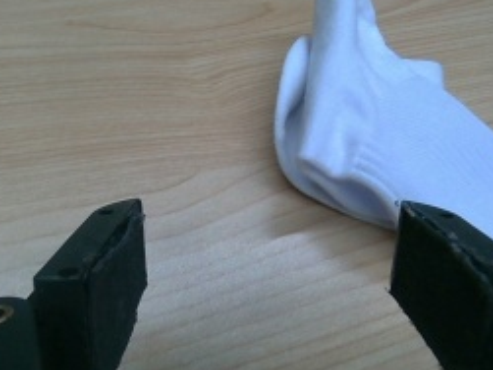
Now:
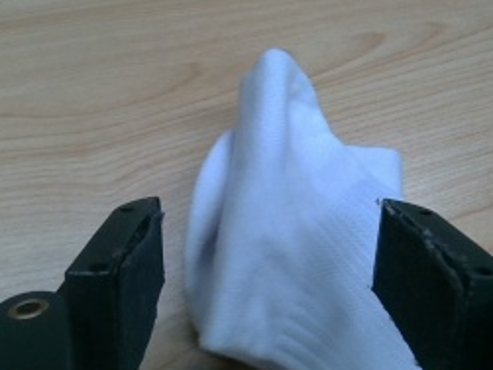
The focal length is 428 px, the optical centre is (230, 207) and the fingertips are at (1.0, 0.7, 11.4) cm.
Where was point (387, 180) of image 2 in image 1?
[434, 80]
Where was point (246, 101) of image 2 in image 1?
[322, 7]
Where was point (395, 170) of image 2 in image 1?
[440, 75]
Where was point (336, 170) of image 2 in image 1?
[392, 68]
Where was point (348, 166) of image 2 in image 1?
[401, 68]
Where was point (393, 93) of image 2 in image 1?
[434, 34]
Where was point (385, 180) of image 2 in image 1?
[432, 79]
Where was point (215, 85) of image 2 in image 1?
[284, 19]
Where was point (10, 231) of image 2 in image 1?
[129, 105]
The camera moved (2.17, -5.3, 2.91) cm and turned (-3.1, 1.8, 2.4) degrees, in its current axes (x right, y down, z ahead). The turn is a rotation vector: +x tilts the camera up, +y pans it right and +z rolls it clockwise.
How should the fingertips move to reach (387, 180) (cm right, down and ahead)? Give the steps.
In image 1: (434, 80)
Lens distortion: small
Corrected for the turn = (434, 80) rotated by (3.1, -1.8, -2.4) degrees = (415, 48)
Disparity in y = 48 - 180 = -132 px
Pixels from centre = 48 - 207 = -159 px
Depth = (focal length * move down - pixels from centre * move ahead) / disparity = (428 * (-5.3) - (-159) * 2.91) / (-132) = (-2268.4 - (-462.69)) / (-132) = -1805.71 / (-132) = 13.7 cm
Right of the camera = (x - centre x) * depth / focal length = (387 - 230) * 13.7 / 428 = 5.0 cm
Down from the camera = (y - centre y) * depth / focal length = (180 - 207) * 13.7 / 428 = -0.9 cm
Offset = (right, down, depth) - fingertips = (5.0, -0.9, 13.7) - (1.0, 0.7, 11.4) = (4.0, -1.6, 2.3) cm
Between the fingers? no
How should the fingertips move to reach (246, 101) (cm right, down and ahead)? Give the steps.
In image 1: (322, 7)
Lens distortion: small
Corrected for the turn = (322, 7) rotated by (3.1, -1.8, -2.4) degrees = (301, -24)
Disparity in y = -24 - 101 = -125 px
Pixels from centre = -24 - 207 = -231 px
Depth = (focal length * move down - pixels from centre * move ahead) / disparity = (428 * (-5.3) - (-231) * 2.91) / (-125) = (-2268.4 - (-672.21)) / (-125) = -1596.19 / (-125) = 12.8 cm
Right of the camera = (x - centre x) * depth / focal length = (246 - 230) * 12.8 / 428 = 0.5 cm
Down from the camera = (y - centre y) * depth / focal length = (101 - 207) * 12.8 / 428 = -3.2 cm
Offset = (right, down, depth) - fingertips = (0.5, -3.2, 12.8) - (1.0, 0.7, 11.4) = (-0.5, -3.9, 1.4) cm
Between the fingers? no
